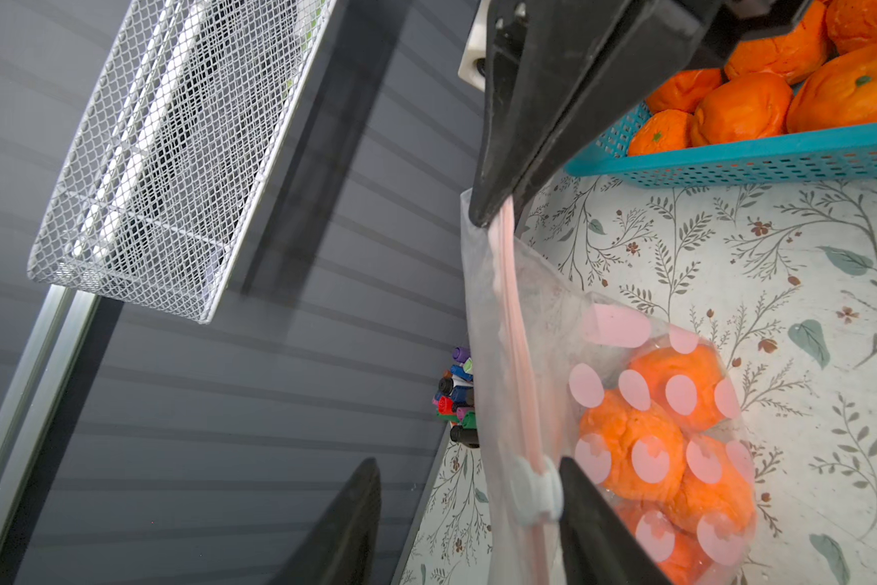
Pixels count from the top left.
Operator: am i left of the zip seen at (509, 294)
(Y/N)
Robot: Y
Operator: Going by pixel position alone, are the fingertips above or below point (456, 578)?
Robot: above
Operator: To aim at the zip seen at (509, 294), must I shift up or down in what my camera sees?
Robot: up
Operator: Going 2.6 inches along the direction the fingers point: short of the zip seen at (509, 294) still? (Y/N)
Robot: N
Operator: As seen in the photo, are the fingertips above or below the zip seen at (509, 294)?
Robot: below
